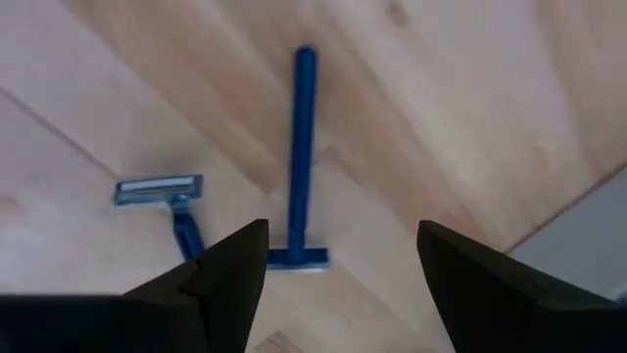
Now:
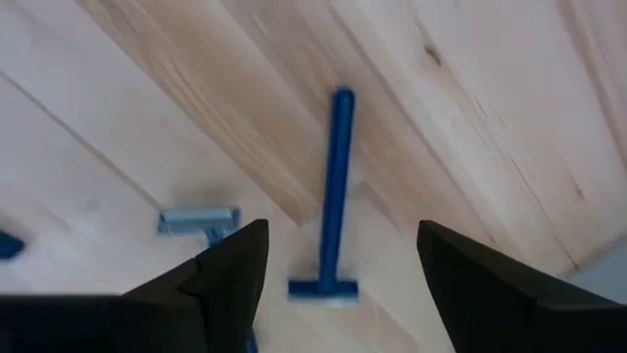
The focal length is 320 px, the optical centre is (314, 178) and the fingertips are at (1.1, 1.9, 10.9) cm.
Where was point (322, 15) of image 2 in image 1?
out of view
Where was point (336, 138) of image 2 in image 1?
[300, 101]
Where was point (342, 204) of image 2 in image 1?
[308, 171]
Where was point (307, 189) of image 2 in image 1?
[272, 155]
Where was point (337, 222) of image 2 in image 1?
[304, 189]
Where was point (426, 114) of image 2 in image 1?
[391, 72]
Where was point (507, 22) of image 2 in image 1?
out of view
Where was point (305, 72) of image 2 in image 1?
[265, 29]
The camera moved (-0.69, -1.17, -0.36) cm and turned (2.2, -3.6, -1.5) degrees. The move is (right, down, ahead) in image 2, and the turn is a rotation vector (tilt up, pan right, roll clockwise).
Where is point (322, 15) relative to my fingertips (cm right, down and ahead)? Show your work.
Match in image 1: out of view, so can't triangulate
Depth ≈ 13.2 cm
Right of the camera = (x - centre x) × depth / focal length = (322 - 314) × 13.2 / 320 = 0.3 cm
Down from the camera = (y - centre y) × depth / focal length = (15 - 178) × 13.2 / 320 = -6.7 cm
From the fingertips = (right, down, depth) - fingertips = (0.3, -6.7, 13.2) - (1.1, 1.9, 10.9) = (-0.8, -8.6, 2.3) cm
Between the fingers? no
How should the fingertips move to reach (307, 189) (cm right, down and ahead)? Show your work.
Match in image 1: (272, 155)
Lens distortion: small
Without the rotation = (272, 155) rotated by (-2.2, 3.6, 1.5) degrees = (293, 167)
Shift in y = 167 - 189 = -22 px
Pixels from centre = 167 - 178 = -11 px
Depth = (focal length × move down - pixels from centre × move ahead) / shift = (320 × (-1.17) - (-11) × (-0.36)) / (-22) = (-374.4 - 3.96) / (-22) = -378.36 / (-22) = 17.2 cm
Right of the camera = (x - centre x) × depth / focal length = (307 - 314) × 17.2 / 320 = -0.4 cm
Down from the camera = (y - centre y) × depth / focal length = (189 - 178) × 17.2 / 320 = 0.6 cm
From the fingertips = (right, down, depth) - fingertips = (-0.4, 0.6, 17.2) - (1.1, 1.9, 10.9) = (-1.5, -1.3, 6.3) cm
Between the fingers? no
